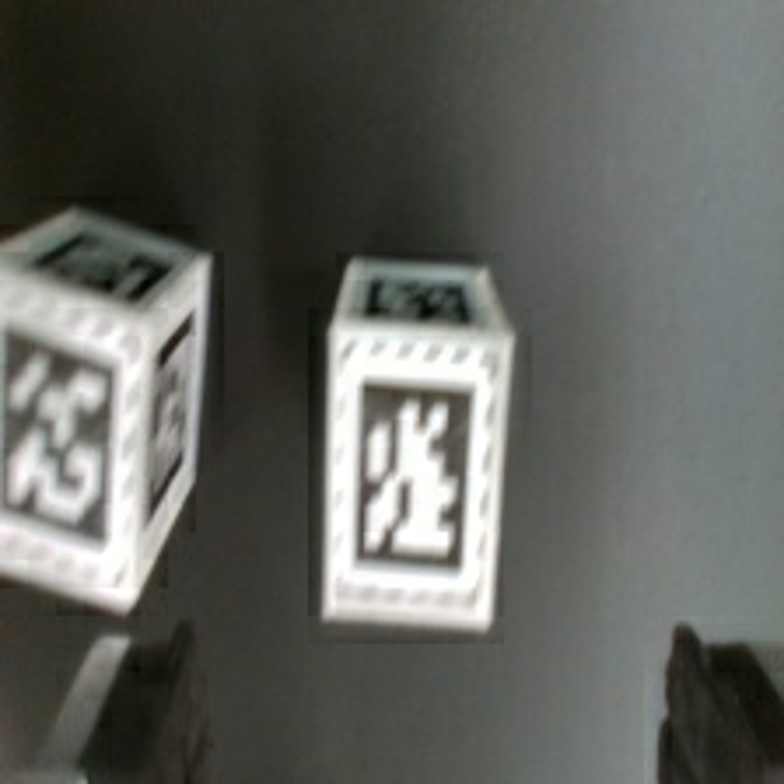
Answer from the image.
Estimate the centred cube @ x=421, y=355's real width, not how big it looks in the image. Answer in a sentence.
The centred cube @ x=421, y=355 is roughly 3.1 cm across.
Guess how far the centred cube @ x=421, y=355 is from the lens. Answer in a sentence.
From the lens, the centred cube @ x=421, y=355 is about 9.5 cm away.
